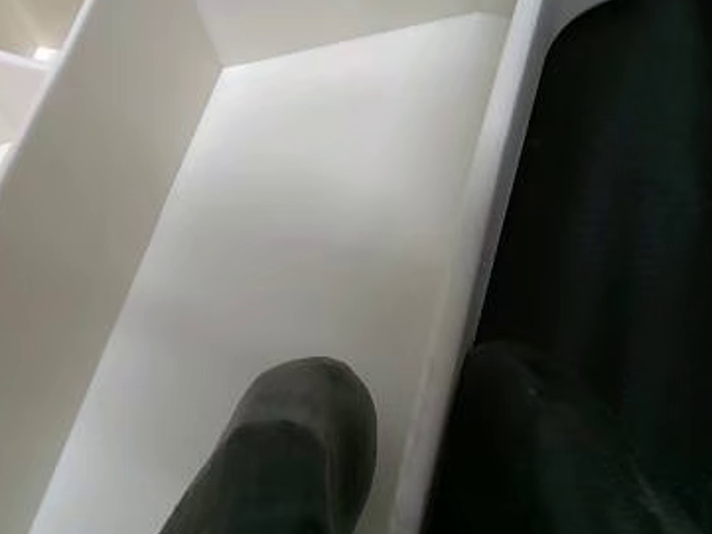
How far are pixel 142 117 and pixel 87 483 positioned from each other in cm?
6.2

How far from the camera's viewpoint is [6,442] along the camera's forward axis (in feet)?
0.37

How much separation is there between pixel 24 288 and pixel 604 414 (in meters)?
0.08

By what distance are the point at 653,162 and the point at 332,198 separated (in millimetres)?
53

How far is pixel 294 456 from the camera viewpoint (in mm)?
70

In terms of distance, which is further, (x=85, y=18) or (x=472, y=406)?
(x=85, y=18)

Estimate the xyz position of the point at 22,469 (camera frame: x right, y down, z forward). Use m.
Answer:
(-0.049, 0.030, 0.115)

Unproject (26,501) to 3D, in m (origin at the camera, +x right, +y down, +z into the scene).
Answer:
(-0.049, 0.035, 0.116)

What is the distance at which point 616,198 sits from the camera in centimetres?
13.4

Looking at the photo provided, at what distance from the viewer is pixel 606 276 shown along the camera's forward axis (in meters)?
0.13

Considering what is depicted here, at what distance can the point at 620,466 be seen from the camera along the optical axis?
0.07 metres

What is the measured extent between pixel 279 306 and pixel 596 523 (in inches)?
2.98

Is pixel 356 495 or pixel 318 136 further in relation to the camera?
pixel 318 136

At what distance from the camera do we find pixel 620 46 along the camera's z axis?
0.492ft

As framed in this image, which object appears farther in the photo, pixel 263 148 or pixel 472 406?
pixel 263 148

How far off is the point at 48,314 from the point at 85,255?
1.2cm

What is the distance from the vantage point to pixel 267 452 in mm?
70

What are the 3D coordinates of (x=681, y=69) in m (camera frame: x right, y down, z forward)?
(0.057, -0.034, 0.144)

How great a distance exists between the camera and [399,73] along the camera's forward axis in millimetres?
148

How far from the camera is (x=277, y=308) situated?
13.0 cm

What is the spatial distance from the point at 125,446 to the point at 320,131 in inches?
2.56
